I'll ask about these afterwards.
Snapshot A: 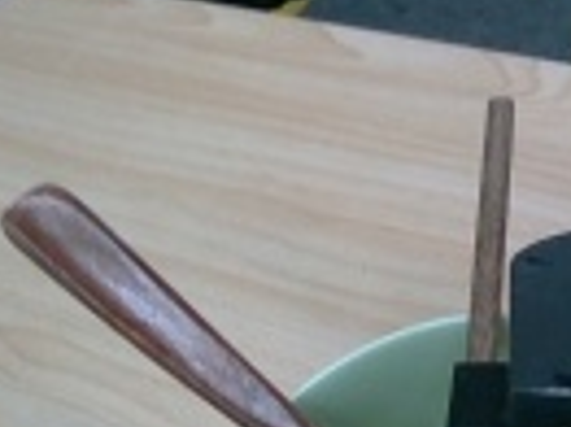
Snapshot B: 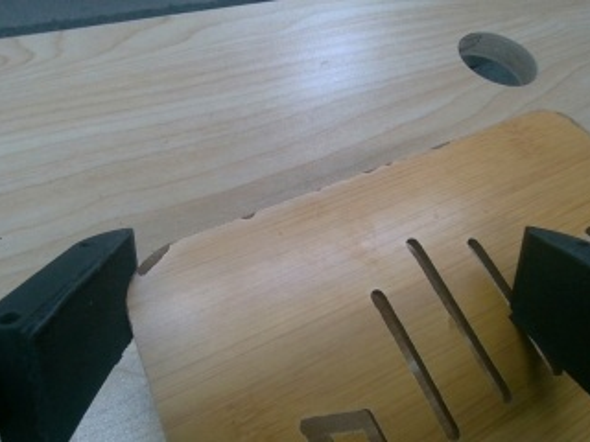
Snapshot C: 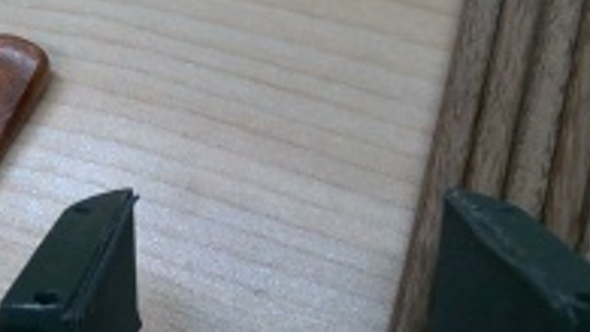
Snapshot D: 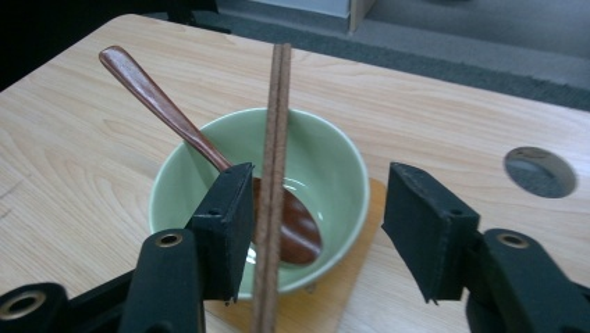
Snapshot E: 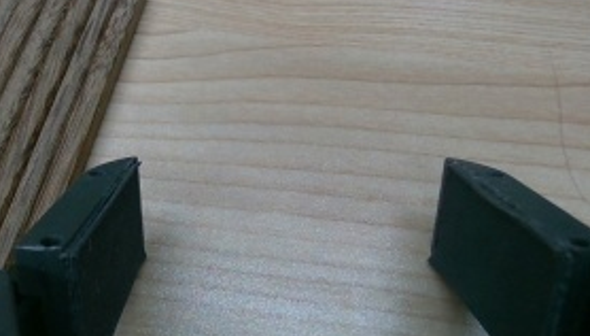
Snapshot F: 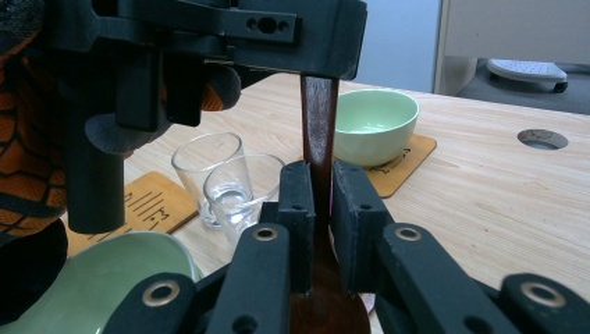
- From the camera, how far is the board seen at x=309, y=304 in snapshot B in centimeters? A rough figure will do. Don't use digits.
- Eight centimetres.
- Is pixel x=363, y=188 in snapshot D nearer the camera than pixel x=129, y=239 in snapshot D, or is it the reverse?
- Pixel x=363, y=188 in snapshot D.
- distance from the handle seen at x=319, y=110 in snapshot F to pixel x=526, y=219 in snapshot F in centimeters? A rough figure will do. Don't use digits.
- Twenty-nine centimetres.
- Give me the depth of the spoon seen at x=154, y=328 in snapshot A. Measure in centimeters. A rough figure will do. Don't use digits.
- Twenty-two centimetres.
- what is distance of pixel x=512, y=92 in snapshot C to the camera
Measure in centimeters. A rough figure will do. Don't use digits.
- Thirteen centimetres.
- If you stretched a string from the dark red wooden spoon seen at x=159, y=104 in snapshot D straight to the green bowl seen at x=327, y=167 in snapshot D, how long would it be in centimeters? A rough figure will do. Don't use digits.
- Eleven centimetres.
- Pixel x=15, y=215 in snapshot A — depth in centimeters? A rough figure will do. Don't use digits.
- Twenty-two centimetres.
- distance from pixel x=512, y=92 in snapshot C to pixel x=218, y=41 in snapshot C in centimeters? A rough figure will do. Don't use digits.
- Six centimetres.
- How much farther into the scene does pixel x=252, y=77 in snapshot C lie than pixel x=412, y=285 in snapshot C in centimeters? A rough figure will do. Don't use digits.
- Two centimetres.
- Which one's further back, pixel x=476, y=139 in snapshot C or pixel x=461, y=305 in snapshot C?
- Pixel x=476, y=139 in snapshot C.
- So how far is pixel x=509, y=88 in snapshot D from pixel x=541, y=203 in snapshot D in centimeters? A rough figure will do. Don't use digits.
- One hundred fourteen centimetres.
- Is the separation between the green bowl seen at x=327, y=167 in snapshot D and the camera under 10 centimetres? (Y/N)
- N.
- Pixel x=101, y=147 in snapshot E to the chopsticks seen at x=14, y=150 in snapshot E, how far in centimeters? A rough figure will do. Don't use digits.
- Two centimetres.
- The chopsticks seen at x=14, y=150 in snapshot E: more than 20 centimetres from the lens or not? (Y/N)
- N.
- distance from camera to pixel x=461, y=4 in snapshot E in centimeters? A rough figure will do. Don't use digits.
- Fifteen centimetres.
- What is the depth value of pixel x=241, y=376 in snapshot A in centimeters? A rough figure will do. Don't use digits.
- Twenty-one centimetres.
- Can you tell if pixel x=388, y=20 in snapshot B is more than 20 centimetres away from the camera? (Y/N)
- Y.
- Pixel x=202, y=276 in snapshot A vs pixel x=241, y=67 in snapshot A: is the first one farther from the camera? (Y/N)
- N.
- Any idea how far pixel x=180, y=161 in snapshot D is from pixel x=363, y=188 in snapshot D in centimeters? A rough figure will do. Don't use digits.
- Eleven centimetres.
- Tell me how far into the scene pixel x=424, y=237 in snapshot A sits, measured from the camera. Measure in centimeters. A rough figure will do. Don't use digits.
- Thirty-three centimetres.
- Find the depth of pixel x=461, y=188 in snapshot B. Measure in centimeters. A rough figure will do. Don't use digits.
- Ten centimetres.
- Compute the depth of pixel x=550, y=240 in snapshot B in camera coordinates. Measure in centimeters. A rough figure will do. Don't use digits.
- Eight centimetres.
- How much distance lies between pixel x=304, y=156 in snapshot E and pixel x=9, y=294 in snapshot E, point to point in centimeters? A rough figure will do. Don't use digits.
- Eight centimetres.
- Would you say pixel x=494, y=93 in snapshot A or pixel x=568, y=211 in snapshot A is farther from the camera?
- Pixel x=494, y=93 in snapshot A.
